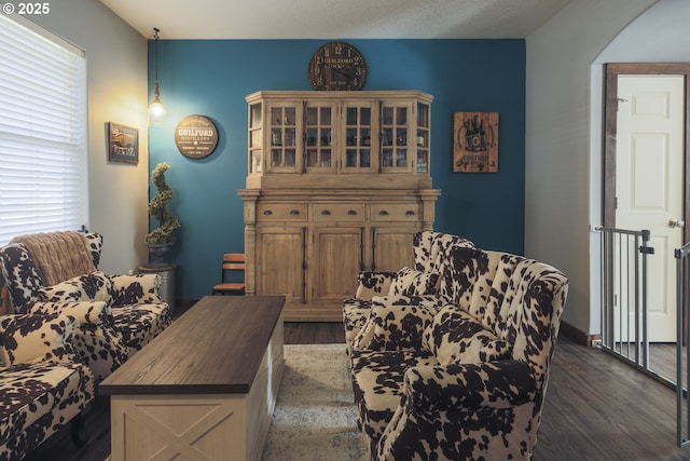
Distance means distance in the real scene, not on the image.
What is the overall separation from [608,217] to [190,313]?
3264 millimetres

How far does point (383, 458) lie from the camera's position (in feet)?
4.98

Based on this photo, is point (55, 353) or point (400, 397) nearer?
point (400, 397)

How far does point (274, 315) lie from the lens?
260 cm

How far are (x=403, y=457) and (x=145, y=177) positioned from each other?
4.23 meters

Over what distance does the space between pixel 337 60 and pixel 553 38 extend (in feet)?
6.94

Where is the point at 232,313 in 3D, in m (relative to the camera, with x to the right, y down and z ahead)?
(-0.68, 0.50, 2.65)

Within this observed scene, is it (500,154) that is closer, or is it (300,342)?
(300,342)

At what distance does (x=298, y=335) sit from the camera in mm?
3898

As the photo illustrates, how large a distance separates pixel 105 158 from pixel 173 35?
157cm

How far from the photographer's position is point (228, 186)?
4.82 metres

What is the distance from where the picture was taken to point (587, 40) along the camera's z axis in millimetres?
3576

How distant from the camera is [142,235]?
4727mm

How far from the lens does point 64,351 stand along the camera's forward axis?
217 centimetres

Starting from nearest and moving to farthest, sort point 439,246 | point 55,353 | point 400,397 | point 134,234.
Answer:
point 400,397 < point 55,353 < point 439,246 < point 134,234

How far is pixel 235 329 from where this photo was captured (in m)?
2.32

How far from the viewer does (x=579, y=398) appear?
2.65 meters

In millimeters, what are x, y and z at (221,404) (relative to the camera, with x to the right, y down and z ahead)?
(-461, 648, 1649)

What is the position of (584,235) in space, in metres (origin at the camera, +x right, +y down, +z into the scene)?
(1.99, 0.04, 3.66)

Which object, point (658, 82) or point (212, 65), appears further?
point (212, 65)

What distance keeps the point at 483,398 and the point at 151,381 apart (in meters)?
1.20

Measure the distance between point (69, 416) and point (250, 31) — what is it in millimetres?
3838

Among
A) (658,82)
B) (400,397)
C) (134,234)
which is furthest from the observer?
(134,234)
